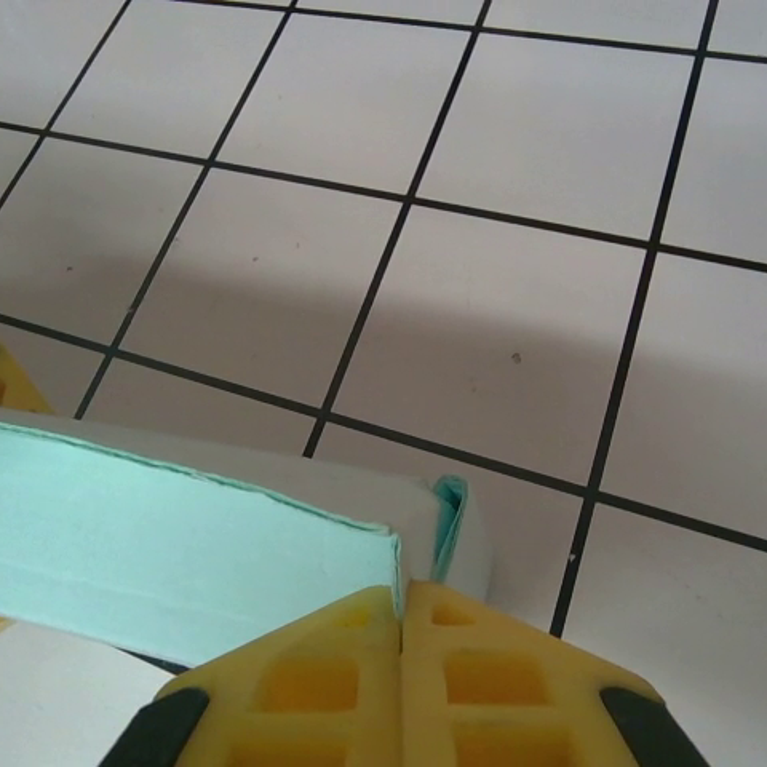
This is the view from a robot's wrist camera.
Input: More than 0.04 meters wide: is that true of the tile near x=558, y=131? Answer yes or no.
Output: Yes.
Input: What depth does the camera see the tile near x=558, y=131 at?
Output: 0.267 meters.
